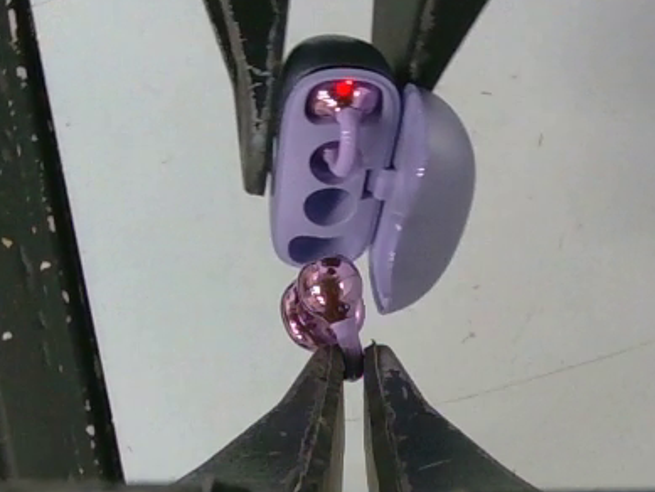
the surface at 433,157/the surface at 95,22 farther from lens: surface at 95,22
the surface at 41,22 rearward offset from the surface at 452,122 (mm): 208
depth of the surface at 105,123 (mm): 369
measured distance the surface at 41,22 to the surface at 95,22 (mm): 26
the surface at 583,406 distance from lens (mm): 373
